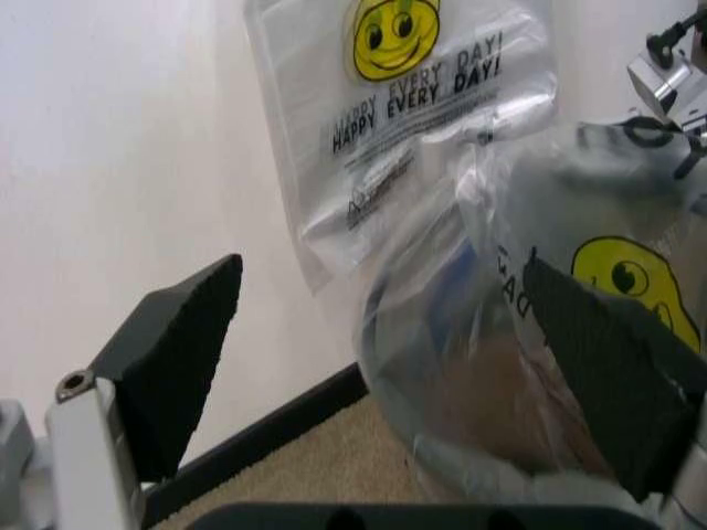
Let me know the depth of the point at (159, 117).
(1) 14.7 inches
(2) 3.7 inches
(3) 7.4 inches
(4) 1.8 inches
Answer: (1)
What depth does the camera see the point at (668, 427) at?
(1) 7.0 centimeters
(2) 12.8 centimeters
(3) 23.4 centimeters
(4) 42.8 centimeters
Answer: (1)
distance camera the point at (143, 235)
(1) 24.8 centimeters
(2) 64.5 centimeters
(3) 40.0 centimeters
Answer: (3)
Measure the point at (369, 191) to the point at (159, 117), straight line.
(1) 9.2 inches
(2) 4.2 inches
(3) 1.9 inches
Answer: (1)
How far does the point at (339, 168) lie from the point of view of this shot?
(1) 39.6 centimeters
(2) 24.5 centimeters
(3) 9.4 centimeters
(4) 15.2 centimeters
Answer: (1)
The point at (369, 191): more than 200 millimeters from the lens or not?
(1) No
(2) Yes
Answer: (2)
